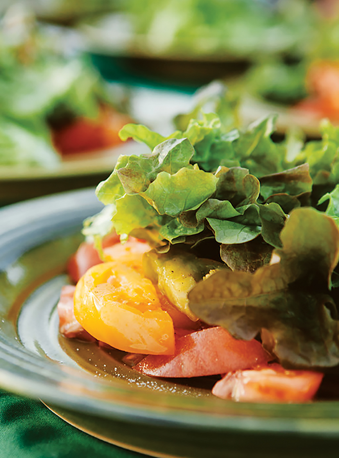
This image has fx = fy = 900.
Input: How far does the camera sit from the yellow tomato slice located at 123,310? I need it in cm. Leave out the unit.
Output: 41.3
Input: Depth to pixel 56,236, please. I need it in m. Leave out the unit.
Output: 0.554
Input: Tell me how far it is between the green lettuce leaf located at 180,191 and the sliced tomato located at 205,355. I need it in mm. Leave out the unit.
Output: 76
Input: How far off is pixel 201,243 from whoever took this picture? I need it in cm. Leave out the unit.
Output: 43.2
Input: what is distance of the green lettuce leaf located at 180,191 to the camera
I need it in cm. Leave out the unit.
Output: 41.5
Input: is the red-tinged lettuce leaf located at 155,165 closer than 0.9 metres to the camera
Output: Yep.
